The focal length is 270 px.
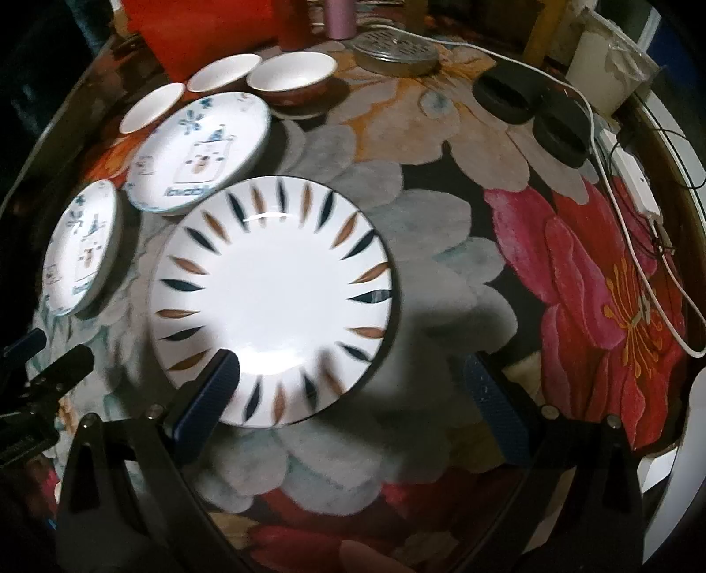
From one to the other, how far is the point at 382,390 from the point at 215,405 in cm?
13.6

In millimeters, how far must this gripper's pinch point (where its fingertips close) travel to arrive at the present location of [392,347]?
81

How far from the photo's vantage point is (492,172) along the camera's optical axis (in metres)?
0.254

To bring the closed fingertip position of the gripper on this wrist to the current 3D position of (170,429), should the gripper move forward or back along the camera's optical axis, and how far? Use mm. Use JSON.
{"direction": "back", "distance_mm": 73}

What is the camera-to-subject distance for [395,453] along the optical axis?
172 millimetres

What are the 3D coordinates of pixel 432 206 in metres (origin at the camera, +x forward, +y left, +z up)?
(0.240, -0.079, 0.070)

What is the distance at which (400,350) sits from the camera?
201 millimetres

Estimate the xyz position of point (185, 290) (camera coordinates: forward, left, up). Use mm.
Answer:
(210, 145, -9)

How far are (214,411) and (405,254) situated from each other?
187mm

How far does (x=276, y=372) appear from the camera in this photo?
193 millimetres

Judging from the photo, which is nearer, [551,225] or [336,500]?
[336,500]

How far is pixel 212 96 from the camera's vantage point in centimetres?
25.7

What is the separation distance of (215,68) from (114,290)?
34.9 centimetres

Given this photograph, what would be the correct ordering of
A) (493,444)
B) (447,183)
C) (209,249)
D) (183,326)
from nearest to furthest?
(493,444), (183,326), (209,249), (447,183)

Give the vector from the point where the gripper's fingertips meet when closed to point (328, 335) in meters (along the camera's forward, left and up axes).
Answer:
(0.072, 0.016, -0.005)

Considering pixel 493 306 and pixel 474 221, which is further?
pixel 474 221

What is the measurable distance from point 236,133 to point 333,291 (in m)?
0.228

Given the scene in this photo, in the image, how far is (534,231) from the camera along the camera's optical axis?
0.232m

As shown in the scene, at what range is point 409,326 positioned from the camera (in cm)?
20.7

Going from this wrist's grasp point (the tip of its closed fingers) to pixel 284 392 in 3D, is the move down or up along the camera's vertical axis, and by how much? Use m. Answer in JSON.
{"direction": "down", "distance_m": 0.046}

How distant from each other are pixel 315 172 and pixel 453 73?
316mm

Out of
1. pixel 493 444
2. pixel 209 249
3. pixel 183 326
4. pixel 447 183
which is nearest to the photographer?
pixel 493 444

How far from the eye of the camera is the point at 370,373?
0.196 metres

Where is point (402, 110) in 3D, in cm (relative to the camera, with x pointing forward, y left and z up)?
(28.5, -6.7, 21.1)

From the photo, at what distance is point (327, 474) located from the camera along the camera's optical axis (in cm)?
17.0

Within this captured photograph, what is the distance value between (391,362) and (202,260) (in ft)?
0.606

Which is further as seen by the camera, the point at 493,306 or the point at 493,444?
the point at 493,306
